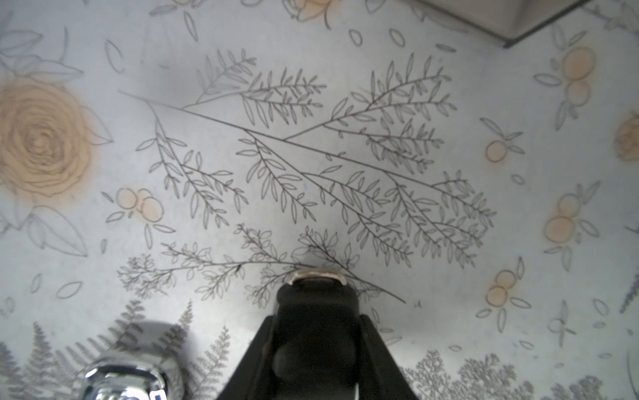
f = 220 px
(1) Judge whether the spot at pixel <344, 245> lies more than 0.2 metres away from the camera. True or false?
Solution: false
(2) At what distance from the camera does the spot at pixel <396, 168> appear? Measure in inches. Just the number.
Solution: 3.6
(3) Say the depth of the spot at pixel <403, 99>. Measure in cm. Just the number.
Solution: 8.7
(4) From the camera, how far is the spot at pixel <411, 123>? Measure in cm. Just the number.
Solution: 8.8
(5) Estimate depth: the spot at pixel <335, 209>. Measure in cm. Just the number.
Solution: 9.2
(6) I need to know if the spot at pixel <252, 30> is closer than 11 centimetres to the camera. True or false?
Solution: true
